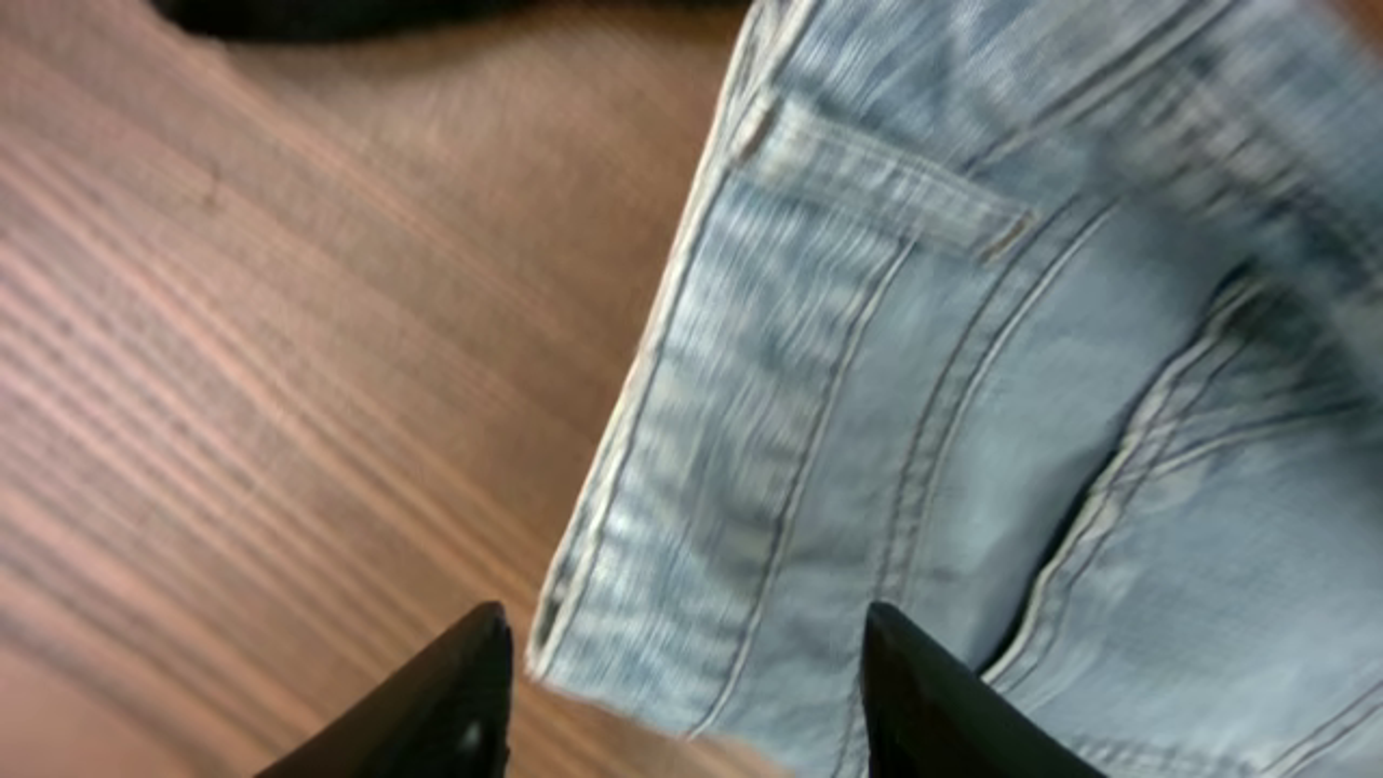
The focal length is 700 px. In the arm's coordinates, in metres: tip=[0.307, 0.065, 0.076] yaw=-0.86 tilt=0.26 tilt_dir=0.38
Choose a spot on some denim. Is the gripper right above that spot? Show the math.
Denim: pixel (997, 411)
Where the gripper would land: (659, 452)
Gap right in the picture ≈ 0.089 m
Gap up in the picture ≈ 0.011 m
Picture right, in the arm's axes = (cos(yaw), sin(yaw)) = (cos(-0.86), sin(-0.86)) = (0.652, -0.758)
Picture up, in the arm's axes = (-sin(yaw), cos(yaw)) = (0.758, 0.652)
Move = gap right · picture right + gap up · picture up = 0.089 · (0.652, -0.758) + 0.011 · (0.758, 0.652) = (0.066, -0.060) m
Goal = tip + move = (0.307, 0.065) + (0.066, -0.060) = (0.373, 0.005) m
Distance to move = √(0.066² + (-0.060)²) = 0.089 m
Lined up (within 0.02 m)? 0.089 ≥ 0.02, so no
